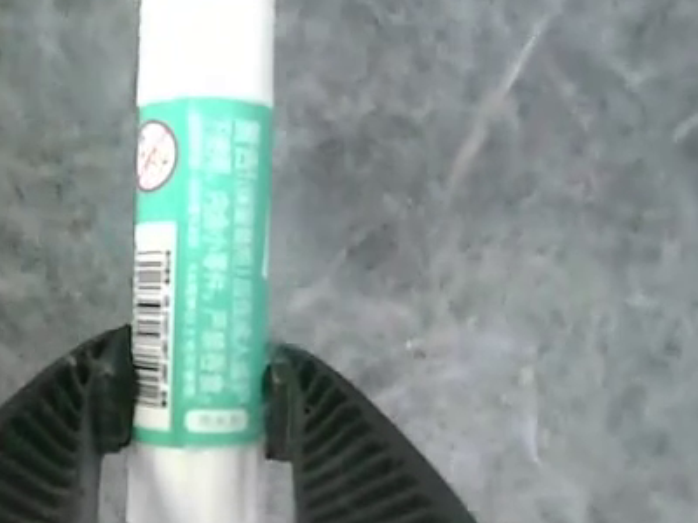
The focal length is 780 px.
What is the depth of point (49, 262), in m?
0.165
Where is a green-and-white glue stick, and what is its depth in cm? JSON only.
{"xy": [205, 199], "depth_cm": 12.2}
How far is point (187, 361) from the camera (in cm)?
12.2
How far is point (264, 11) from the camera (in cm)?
12.5
